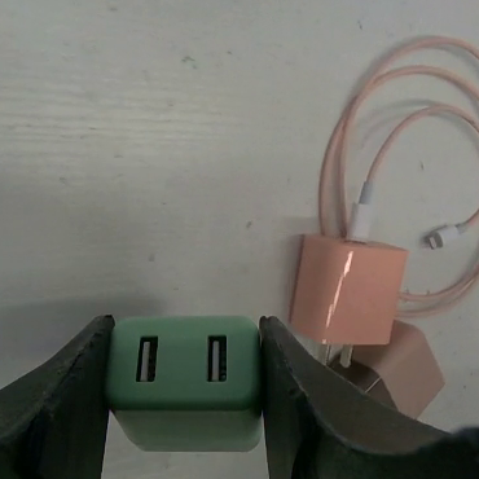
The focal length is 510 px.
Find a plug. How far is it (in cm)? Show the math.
Pixel: (181, 374)
Endpoints: (106, 384), (259, 384)
Span in pixels = 259 − 106 = 153 px
Physical span ≈ 3.6 cm
Depth = focal length × physical span / span in pixels = 510 × 3.6 / 153 = 12.0 cm
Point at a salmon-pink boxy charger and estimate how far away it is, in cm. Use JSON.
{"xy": [348, 303], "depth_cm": 20.6}
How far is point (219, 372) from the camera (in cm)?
12.0
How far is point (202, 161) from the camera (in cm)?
20.0
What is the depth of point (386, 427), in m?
0.071
